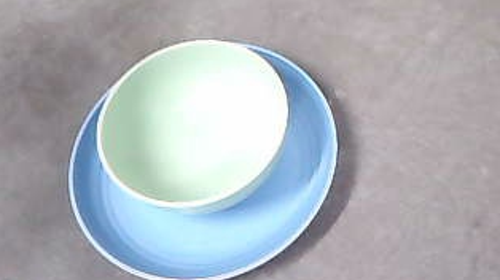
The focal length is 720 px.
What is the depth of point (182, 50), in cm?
52.6
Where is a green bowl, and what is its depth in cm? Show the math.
Location: (193, 121)
Endpoints: (99, 125), (285, 125)
Apparent size = 285 − 99 = 186 px
Real size ≈ 13.3 cm
Distance = focal length × real size / apparent size = 720 × 13.3 / 186 = 51.5 cm
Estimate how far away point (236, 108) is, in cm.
53.6
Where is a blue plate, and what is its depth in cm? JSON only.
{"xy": [161, 244], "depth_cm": 50.9}
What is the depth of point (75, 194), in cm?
52.5
